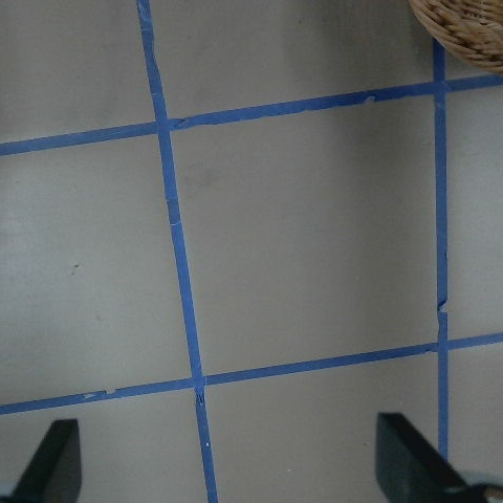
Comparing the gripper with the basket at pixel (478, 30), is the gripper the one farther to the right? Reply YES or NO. NO.
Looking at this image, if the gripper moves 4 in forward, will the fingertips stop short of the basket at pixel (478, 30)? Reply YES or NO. YES.
